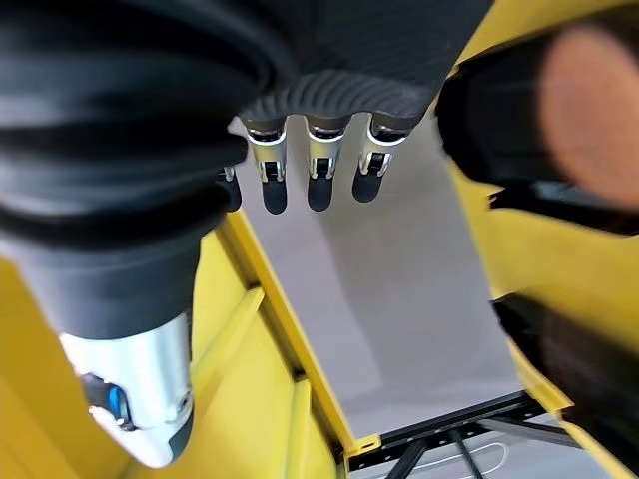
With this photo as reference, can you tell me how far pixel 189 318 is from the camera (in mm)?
77

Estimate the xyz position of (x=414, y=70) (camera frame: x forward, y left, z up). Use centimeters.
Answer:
(7.4, -2.6, 4.3)

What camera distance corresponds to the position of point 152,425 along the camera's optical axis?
0.08 meters

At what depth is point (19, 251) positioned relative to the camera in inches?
2.00

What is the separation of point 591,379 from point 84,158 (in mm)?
362

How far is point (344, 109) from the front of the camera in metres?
0.08

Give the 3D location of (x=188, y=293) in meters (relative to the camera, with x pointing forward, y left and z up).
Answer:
(0.071, 0.026, -0.009)

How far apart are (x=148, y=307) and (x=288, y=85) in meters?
0.06

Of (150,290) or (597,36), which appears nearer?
(150,290)

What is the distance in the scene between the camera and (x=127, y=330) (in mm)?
65

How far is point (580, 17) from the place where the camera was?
19.3 centimetres

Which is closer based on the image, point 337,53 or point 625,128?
point 337,53

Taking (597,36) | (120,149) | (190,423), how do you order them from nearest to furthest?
(120,149) → (190,423) → (597,36)

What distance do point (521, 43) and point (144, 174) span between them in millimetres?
287

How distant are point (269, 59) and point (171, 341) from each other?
62mm

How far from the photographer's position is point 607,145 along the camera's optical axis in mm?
196

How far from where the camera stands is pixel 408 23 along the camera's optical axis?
62 mm

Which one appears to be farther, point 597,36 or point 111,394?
point 597,36

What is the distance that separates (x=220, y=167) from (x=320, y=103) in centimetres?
3.4

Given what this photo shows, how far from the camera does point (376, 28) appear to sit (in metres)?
0.06

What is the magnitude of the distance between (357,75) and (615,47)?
8.19 inches

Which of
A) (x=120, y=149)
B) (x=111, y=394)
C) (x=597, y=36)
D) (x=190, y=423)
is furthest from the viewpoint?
(x=597, y=36)

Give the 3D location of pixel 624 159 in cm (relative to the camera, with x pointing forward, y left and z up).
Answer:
(19.0, -19.6, 5.9)
